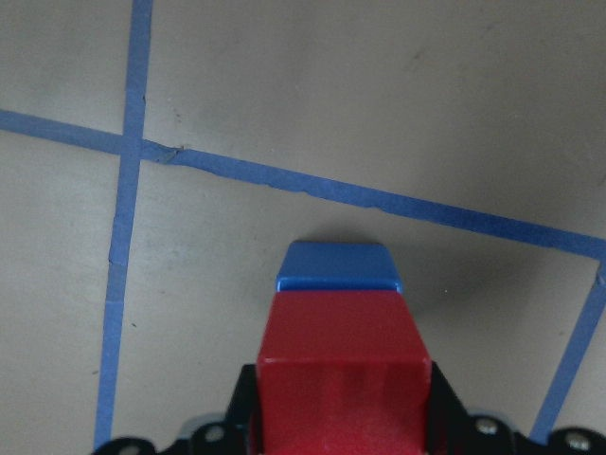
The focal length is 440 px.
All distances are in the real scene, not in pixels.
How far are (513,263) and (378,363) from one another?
11.4 cm

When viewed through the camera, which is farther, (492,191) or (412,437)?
(492,191)

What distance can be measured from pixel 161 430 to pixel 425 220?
0.632 feet

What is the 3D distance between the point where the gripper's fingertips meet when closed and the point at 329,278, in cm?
4.2

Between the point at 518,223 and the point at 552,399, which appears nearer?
the point at 518,223

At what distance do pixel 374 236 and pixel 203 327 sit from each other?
0.341 ft

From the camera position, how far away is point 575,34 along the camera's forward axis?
186 millimetres

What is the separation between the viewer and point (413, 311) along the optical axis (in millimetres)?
223

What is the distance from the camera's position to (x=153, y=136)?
21.1 centimetres

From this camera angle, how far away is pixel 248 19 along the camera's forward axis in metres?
0.20

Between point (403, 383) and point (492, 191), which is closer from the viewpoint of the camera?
point (403, 383)

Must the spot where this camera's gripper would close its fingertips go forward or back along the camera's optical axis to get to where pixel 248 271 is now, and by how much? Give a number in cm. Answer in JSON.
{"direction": "forward", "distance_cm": 6.6}

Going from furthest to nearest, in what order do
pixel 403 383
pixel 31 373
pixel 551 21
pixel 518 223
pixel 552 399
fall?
pixel 31 373 > pixel 552 399 > pixel 518 223 > pixel 551 21 > pixel 403 383

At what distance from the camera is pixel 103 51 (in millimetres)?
203

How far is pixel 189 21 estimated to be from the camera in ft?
0.65

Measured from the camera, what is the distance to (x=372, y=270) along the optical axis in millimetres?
183

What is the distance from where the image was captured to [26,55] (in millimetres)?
207

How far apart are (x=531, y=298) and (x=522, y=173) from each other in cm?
6.3

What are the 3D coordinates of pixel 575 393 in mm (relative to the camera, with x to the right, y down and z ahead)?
(139, 88, 227)

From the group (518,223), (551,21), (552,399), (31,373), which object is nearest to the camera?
(551,21)

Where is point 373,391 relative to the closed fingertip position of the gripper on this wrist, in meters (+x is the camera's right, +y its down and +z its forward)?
(0.009, -0.009, -0.025)

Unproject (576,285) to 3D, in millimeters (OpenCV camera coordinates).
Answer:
(131, 30, 213)

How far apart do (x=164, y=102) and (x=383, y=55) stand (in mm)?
104

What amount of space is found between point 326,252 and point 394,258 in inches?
1.45

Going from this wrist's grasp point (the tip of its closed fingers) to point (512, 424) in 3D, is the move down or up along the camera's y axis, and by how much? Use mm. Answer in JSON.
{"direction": "down", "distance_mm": 47}

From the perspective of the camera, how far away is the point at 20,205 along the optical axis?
22.6 cm

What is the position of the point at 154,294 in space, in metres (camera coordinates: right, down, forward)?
(-0.082, 0.037, 0.233)
